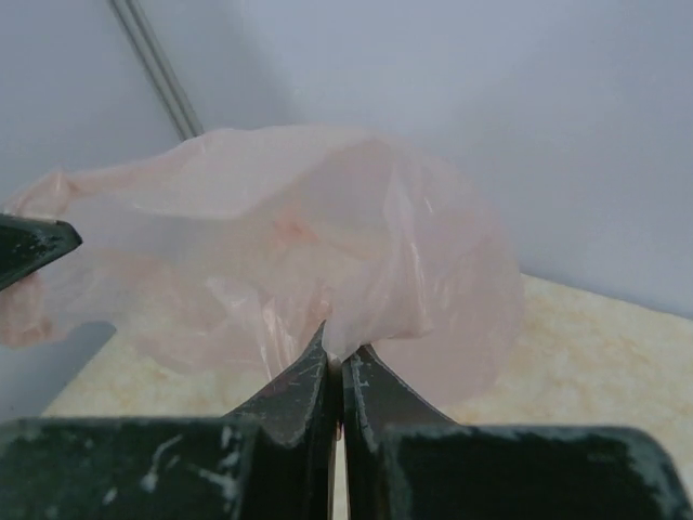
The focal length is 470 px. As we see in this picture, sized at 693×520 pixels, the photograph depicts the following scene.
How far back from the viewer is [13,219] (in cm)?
23.2

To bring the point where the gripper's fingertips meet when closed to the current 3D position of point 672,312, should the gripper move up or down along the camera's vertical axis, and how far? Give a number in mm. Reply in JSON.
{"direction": "down", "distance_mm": 50}

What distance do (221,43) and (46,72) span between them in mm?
240

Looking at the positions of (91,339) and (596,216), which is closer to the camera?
(596,216)

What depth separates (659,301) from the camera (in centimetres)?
62.8

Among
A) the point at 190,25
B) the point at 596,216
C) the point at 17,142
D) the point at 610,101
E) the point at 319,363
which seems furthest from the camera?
the point at 190,25

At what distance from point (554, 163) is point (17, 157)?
0.704 m

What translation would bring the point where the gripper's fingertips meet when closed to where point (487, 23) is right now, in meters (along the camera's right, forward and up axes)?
(0.149, 0.334, 0.267)

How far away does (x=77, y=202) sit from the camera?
25.9 cm

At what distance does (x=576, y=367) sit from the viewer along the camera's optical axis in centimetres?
60.1

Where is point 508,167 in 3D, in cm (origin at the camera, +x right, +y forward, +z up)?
(20.8, 59.6, 11.9)

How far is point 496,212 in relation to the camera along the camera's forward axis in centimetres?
66.0

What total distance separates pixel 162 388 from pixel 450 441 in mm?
744

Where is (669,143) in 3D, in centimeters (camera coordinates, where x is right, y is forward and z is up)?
(33.5, 47.5, 12.0)

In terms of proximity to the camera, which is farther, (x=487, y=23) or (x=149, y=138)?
(x=149, y=138)

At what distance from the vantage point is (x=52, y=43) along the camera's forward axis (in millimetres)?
637

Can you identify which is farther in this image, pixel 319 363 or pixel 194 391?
pixel 194 391

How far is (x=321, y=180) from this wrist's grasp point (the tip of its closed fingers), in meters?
0.096

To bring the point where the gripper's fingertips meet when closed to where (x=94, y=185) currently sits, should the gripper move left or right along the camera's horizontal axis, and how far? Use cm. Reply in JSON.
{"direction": "left", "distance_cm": 13.3}

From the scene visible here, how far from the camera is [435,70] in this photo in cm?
54.9

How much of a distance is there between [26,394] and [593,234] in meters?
0.873

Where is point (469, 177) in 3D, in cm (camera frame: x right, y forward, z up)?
(16.9, 64.0, 11.3)

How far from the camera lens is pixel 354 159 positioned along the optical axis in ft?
0.721

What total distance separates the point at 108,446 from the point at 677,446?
25.93 inches

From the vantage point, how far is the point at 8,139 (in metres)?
0.624

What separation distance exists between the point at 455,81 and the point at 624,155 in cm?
20.5

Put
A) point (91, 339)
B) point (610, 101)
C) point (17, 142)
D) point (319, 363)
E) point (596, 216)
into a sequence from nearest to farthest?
point (319, 363) < point (610, 101) < point (596, 216) < point (17, 142) < point (91, 339)
